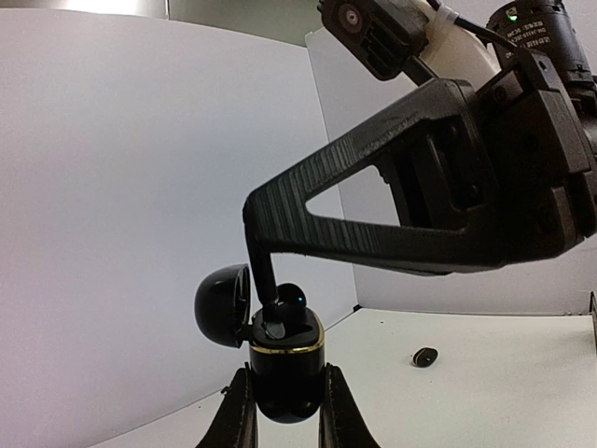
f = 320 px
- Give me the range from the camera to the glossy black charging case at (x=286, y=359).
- About 8.1 centimetres.
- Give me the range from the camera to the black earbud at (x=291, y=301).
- About 9.6 centimetres.
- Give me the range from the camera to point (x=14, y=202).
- About 41.6 centimetres.
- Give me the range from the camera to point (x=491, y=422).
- About 34.4 centimetres.
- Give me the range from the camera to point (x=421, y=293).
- About 86.9 centimetres.
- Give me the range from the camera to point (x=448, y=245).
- About 8.3 centimetres.
